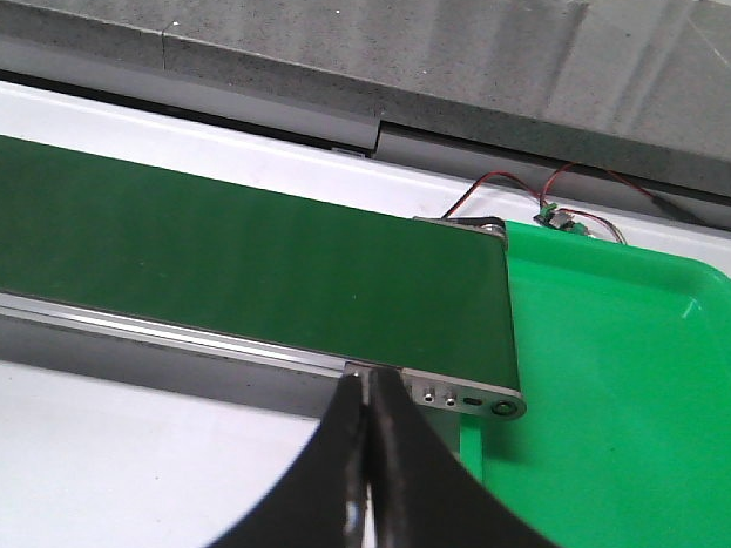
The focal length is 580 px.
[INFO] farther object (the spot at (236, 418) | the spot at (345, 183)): the spot at (345, 183)
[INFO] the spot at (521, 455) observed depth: 39.5 centimeters
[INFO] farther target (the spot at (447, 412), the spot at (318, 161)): the spot at (318, 161)
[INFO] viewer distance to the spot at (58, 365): 38.5 centimeters
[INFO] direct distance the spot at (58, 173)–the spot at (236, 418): 22.0 centimeters
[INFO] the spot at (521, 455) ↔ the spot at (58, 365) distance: 31.4 centimeters
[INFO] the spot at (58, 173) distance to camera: 42.1 centimeters
